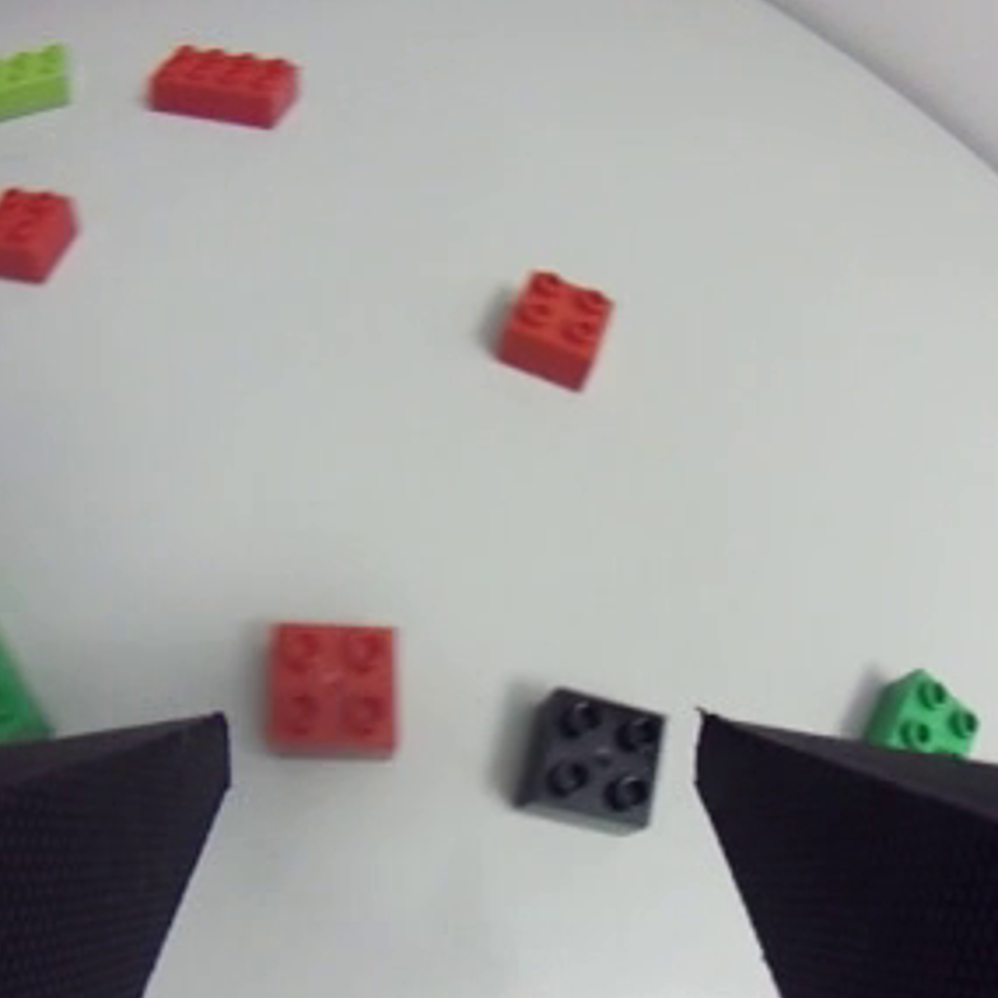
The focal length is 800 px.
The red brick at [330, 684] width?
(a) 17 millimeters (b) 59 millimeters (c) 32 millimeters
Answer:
c
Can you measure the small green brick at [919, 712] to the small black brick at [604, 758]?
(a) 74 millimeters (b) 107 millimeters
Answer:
b
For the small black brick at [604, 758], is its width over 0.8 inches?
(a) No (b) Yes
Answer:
b
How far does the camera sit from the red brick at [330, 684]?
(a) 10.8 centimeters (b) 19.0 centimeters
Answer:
b
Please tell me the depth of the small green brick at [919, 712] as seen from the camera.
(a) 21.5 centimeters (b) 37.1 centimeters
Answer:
a
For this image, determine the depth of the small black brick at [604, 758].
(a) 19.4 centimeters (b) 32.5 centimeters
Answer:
a
